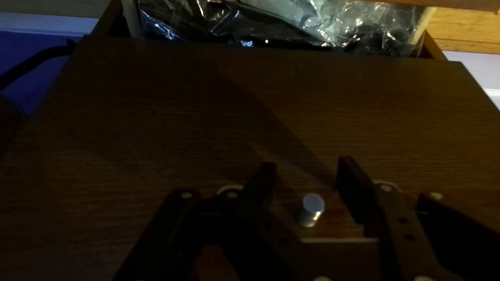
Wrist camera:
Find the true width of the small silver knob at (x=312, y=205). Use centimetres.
About 1.1 centimetres, judging by the image.
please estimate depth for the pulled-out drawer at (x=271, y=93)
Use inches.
Approximately 8.8 inches.
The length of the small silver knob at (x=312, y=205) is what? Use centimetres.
close to 2.0 centimetres
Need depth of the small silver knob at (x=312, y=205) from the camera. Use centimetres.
It's 14.6 centimetres away.
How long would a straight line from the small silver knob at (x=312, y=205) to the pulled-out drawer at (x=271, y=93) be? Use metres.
I get 0.105 metres.
